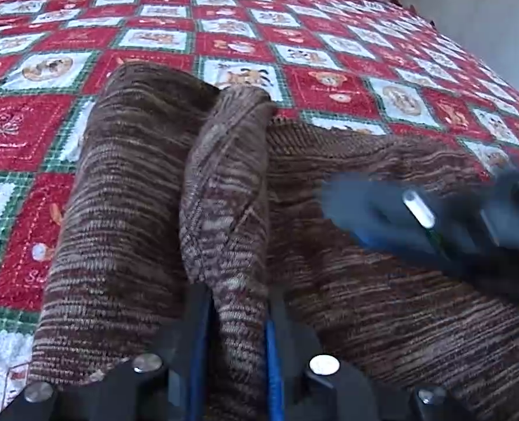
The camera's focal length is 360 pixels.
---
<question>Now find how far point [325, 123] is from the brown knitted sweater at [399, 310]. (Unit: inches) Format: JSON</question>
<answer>{"answer_in": 7.6}</answer>
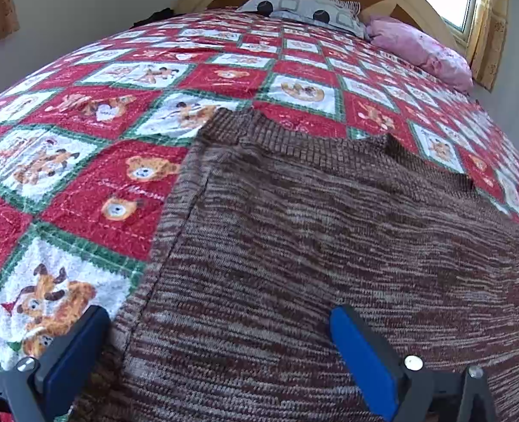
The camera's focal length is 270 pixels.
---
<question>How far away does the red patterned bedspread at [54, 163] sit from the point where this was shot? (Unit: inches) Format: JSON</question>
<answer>{"answer_in": 6.2}</answer>
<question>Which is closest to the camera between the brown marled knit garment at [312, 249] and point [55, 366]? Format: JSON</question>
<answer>{"answer": "point [55, 366]"}</answer>
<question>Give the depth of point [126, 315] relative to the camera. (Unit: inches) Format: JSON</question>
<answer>{"answer_in": 3.6}</answer>
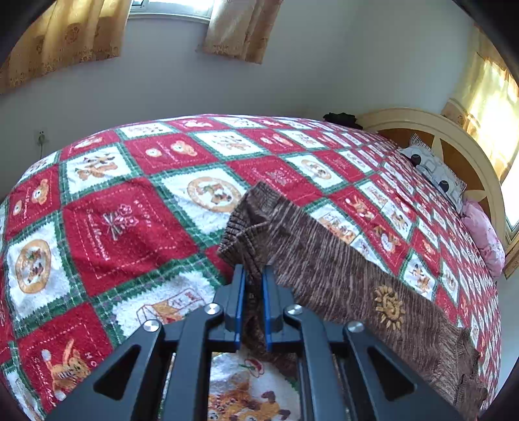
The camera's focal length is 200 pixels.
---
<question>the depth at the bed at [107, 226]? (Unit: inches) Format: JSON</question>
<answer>{"answer_in": 5.0}</answer>
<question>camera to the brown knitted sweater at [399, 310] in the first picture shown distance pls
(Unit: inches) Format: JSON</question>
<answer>{"answer_in": 6.0}</answer>
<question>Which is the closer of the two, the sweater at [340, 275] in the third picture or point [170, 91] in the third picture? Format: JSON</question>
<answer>{"answer": "sweater at [340, 275] in the third picture"}</answer>
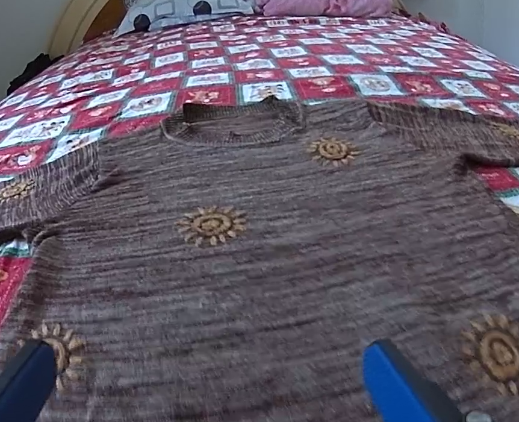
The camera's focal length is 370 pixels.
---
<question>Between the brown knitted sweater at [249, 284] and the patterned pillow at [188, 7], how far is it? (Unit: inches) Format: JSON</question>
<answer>{"answer_in": 59.4}</answer>
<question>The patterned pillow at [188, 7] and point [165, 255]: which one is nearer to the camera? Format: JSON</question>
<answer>{"answer": "point [165, 255]"}</answer>
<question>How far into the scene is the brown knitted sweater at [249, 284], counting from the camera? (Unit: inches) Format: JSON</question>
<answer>{"answer_in": 9.5}</answer>
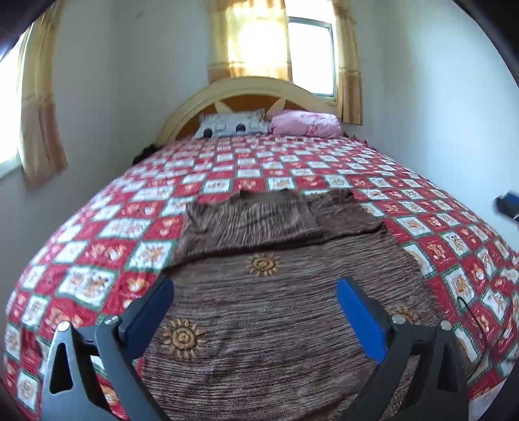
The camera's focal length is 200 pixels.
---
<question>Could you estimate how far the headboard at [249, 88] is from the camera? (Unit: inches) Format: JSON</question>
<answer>{"answer_in": 60.3}</answer>
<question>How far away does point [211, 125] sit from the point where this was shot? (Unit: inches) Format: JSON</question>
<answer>{"answer_in": 58.5}</answer>
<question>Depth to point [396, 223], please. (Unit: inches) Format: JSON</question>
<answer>{"answer_in": 14.4}</answer>
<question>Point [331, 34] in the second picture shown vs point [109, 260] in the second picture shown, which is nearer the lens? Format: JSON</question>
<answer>{"answer": "point [109, 260] in the second picture shown"}</answer>
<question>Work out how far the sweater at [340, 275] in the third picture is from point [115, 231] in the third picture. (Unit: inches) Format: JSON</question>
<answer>{"answer_in": 7.9}</answer>
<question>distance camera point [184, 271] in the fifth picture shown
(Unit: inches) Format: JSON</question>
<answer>{"answer_in": 11.6}</answer>
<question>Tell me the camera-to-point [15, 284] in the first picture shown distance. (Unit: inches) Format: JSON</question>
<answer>{"answer_in": 5.5}</answer>
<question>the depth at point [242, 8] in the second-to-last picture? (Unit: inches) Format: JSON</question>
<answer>{"answer_in": 55.5}</answer>
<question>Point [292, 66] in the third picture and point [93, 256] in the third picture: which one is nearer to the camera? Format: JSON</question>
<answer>{"answer": "point [93, 256] in the third picture"}</answer>
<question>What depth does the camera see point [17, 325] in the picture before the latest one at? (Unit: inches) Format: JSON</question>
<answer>{"answer_in": 8.3}</answer>
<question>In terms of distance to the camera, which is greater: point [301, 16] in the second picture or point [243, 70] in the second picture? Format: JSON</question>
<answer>{"answer": "point [301, 16] in the second picture"}</answer>
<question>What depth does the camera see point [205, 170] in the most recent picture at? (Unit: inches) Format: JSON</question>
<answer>{"answer_in": 28.7}</answer>
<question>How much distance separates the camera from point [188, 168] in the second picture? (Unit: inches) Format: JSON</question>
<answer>{"answer_in": 6.1}</answer>
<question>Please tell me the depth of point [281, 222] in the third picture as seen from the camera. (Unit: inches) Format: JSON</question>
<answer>{"answer_in": 7.4}</answer>
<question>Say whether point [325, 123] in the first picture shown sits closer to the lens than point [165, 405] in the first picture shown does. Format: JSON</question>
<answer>{"answer": false}</answer>
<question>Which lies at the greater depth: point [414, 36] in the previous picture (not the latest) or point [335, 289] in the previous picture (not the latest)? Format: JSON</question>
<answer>{"answer": "point [414, 36] in the previous picture (not the latest)"}</answer>
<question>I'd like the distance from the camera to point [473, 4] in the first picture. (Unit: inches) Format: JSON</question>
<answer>{"answer_in": 61.6}</answer>
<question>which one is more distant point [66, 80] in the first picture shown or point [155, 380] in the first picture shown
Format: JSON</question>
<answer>{"answer": "point [66, 80] in the first picture shown"}</answer>
